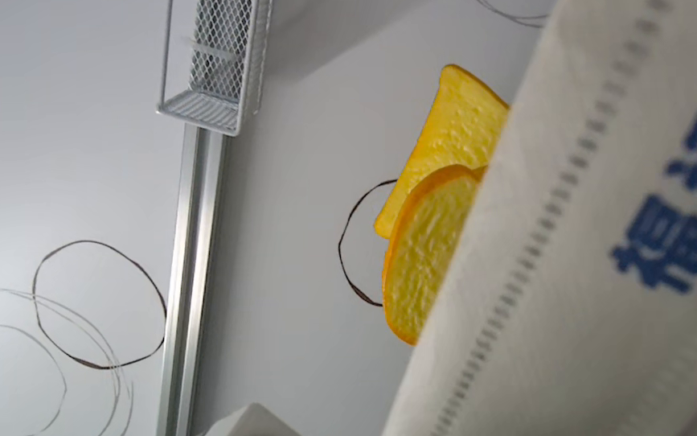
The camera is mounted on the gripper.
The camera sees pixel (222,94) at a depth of 42.8 centimetres.
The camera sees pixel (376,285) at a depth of 50.7 centimetres.
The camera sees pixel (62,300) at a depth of 52.0 centimetres.
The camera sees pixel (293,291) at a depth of 51.0 centimetres.
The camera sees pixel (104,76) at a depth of 46.3 centimetres.
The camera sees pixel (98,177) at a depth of 48.6 centimetres.
